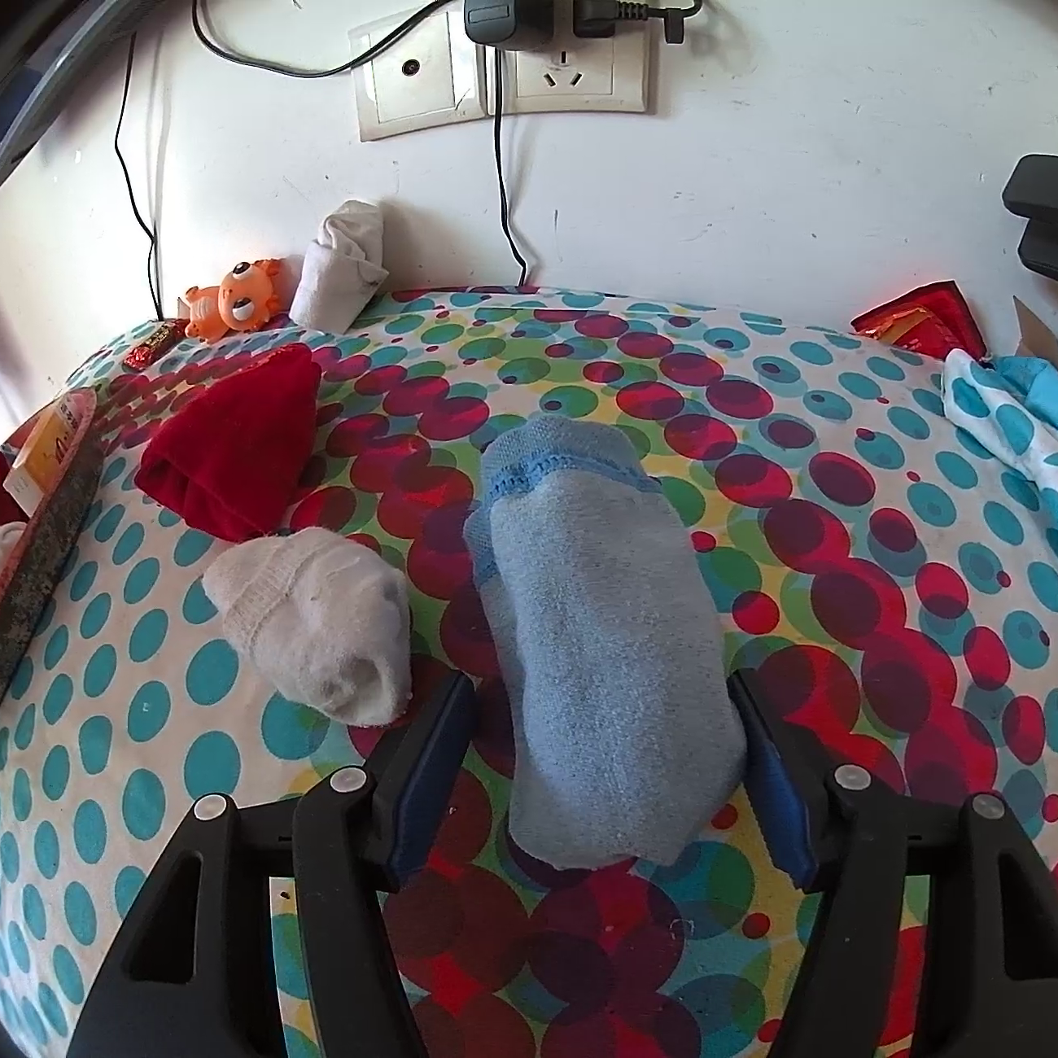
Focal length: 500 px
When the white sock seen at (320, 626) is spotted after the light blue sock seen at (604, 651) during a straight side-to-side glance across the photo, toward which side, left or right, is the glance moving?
left

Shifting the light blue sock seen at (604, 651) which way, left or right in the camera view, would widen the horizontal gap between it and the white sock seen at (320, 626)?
right

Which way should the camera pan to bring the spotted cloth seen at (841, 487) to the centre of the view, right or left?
right

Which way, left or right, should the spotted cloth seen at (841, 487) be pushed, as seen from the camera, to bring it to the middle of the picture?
left

